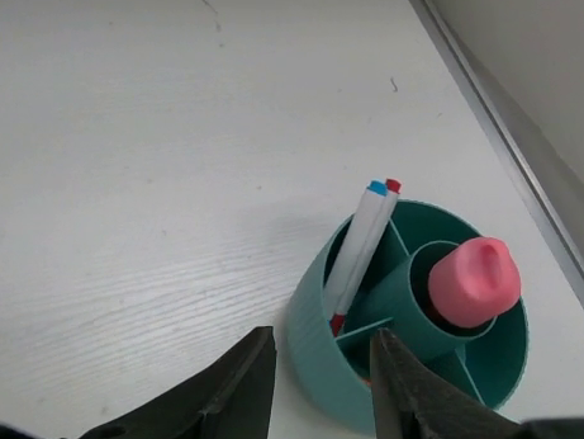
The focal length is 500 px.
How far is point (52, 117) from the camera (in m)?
0.36
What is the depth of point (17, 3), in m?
0.39
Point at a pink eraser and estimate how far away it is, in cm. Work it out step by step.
Pixel: (473, 284)
Edge pixels: (432, 303), (514, 263)
Span in pixels = √((514 - 432)² + (303 - 263)²) = 91 px
True span ≈ 4.7 cm
Depth = focal length · true span / span in pixels = 500 · 4.7 / 91 = 25.8 cm
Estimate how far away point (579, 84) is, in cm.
54.3
